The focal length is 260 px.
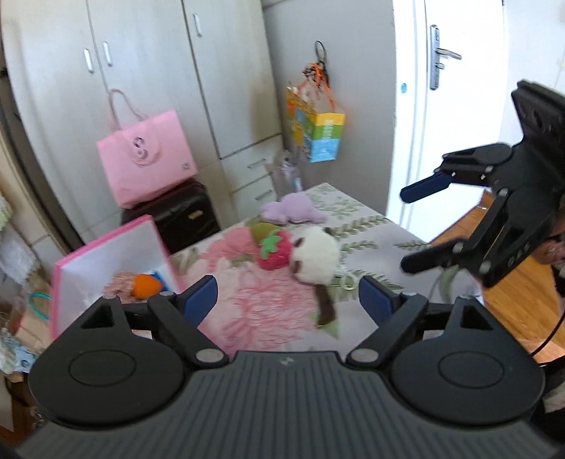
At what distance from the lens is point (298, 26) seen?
0.821 m

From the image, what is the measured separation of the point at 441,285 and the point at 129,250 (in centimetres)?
51.5

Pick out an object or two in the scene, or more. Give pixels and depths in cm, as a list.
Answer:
- open pink box (106, 247): 36.3 cm
- grey wardrobe (141, 70): 73.3 cm
- floral bedspread (261, 310): 36.2 cm
- orange plush (144, 285): 34.5 cm
- colourful bag (321, 131): 84.0 cm
- purple plush (293, 210): 49.4 cm

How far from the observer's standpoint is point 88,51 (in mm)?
566

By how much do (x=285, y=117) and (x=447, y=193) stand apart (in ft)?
2.773

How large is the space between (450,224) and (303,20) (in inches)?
49.15

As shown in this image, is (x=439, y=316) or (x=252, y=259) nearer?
(x=439, y=316)

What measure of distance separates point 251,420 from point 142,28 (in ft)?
3.490

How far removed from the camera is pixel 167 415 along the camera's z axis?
3.8 centimetres

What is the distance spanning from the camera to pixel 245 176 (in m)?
1.260

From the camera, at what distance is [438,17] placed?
531mm

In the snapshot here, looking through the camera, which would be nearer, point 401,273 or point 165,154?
point 401,273

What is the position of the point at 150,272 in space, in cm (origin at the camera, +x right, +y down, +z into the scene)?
(-24.7, 9.9, 43.1)

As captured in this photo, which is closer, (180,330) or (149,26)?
(180,330)

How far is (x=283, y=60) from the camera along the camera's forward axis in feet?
3.313

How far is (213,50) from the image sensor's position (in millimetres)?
860

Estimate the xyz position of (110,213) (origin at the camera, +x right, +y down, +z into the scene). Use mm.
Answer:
(-704, -21, 896)

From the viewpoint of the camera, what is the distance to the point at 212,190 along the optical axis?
1173 millimetres
